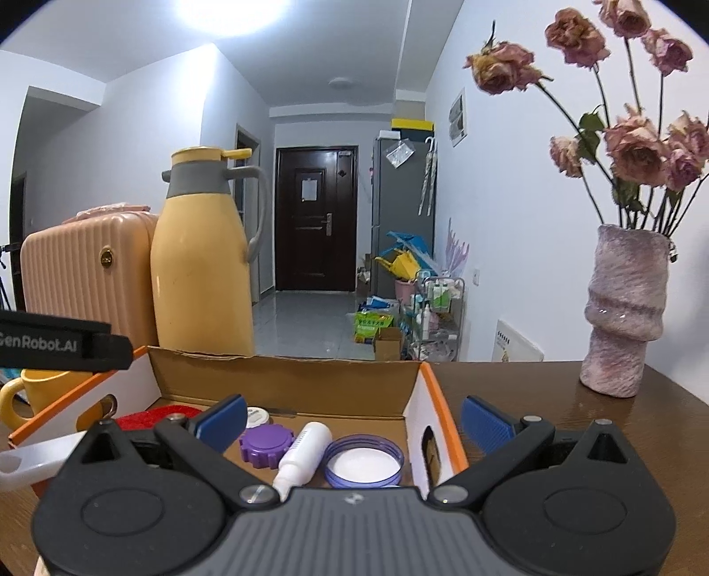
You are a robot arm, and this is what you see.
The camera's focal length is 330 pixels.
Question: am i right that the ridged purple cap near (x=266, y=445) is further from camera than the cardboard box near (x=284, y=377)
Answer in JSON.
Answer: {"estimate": false}

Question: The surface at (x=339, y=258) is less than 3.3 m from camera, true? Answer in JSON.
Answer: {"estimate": false}

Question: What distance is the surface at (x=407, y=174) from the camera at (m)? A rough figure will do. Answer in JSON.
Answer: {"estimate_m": 2.7}

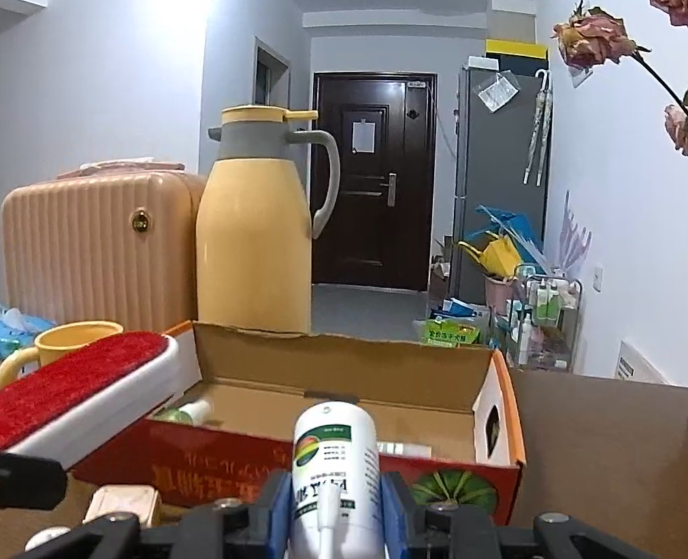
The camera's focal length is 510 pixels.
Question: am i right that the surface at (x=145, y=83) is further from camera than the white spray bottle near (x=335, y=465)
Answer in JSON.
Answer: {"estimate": true}

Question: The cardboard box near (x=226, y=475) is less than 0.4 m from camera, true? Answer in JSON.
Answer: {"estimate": true}

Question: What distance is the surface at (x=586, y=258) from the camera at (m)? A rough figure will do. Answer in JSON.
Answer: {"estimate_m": 2.0}

